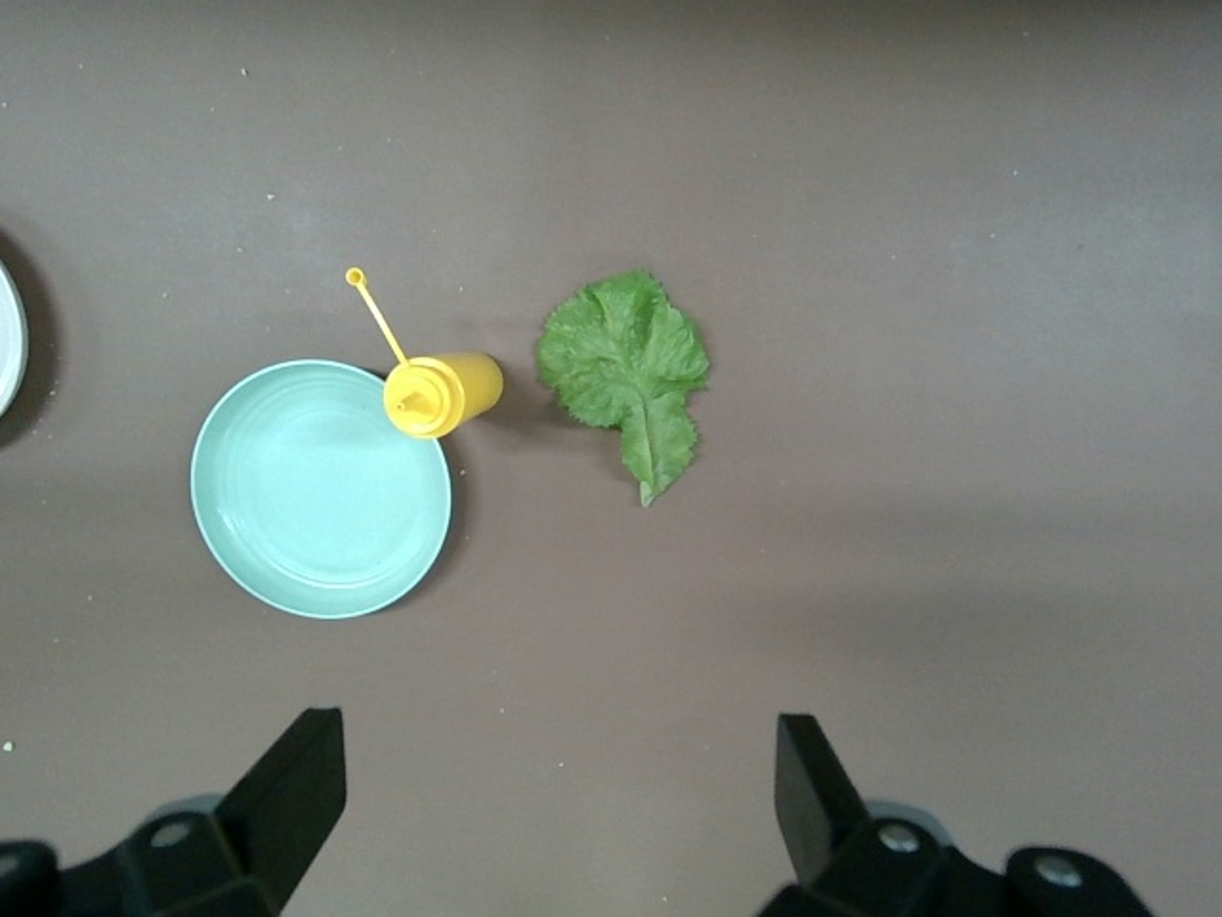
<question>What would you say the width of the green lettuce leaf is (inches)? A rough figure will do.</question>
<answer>6 inches</answer>
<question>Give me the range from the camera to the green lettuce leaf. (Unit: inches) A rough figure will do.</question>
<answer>21 inches</answer>
